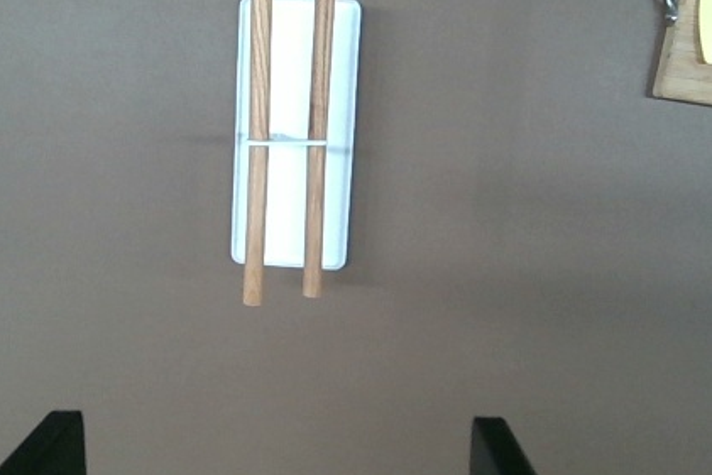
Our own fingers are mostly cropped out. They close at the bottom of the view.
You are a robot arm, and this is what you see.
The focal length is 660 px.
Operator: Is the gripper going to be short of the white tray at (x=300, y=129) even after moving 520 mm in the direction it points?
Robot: No
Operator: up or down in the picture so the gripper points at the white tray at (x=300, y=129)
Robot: Move the hand up.
